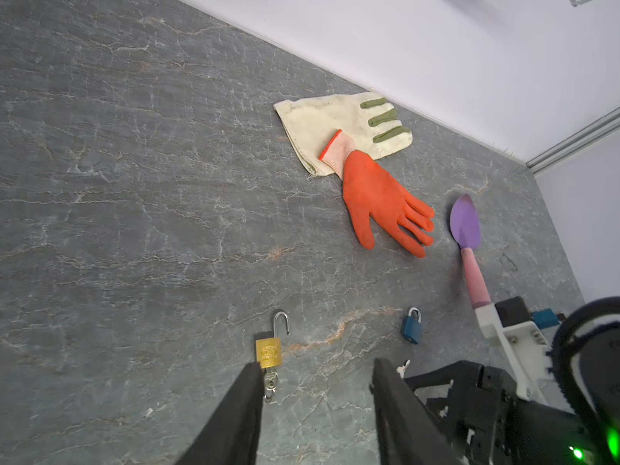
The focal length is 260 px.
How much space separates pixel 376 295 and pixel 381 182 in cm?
16.0

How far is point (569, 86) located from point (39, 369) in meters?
0.921

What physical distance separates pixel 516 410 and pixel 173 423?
0.897 feet

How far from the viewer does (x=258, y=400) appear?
0.090 metres

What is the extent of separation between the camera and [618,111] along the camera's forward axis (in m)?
0.584

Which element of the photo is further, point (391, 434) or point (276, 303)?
point (276, 303)

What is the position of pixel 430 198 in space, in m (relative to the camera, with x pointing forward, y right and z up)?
(0.471, 0.219, 0.058)

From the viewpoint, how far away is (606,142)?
1.985ft

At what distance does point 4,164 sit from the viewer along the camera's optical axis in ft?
0.790

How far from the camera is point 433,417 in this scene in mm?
237

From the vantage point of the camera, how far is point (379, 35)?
0.473 metres

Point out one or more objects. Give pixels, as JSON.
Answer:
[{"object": "ringed key", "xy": [271, 383]}]

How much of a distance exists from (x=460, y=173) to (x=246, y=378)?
59.5 centimetres

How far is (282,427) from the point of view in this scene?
249 mm

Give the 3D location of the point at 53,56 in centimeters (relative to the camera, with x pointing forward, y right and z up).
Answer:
(29.7, -29.1, 18.7)

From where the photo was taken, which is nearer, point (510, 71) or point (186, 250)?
point (186, 250)

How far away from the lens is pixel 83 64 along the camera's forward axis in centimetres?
30.7

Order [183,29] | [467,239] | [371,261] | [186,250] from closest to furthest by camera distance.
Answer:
1. [186,250]
2. [371,261]
3. [183,29]
4. [467,239]
